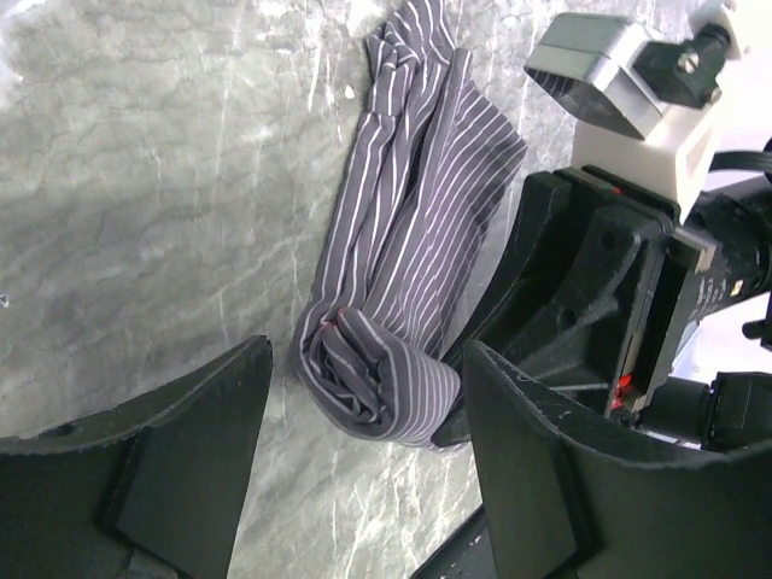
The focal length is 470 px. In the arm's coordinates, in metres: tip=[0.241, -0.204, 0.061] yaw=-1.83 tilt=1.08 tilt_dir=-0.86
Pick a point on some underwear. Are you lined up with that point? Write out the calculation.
Underwear: at (404, 229)
Going straight down, the gripper lands at: (275, 330)
Offset right in the picture ≈ 0.063 m
Offset up in the picture ≈ 0.042 m
Picture right, in the arm's axes = (cos(yaw), sin(yaw)) = (cos(-1.83), sin(-1.83)) = (-0.256, -0.967)
Picture up, in the arm's axes = (-sin(yaw), cos(yaw)) = (0.967, -0.256)
Move = offset right × picture right + offset up × picture up = 0.063 × (-0.256, -0.967) + 0.042 × (0.967, -0.256) = (0.024, -0.072) m
Target = tip + move = (0.241, -0.204) + (0.024, -0.072) = (0.265, -0.276) m
Distance to move = √(0.024² + (-0.072)²) = 0.076 m
Lined up (within 0.02 m)? 0.076 ≥ 0.02, so no
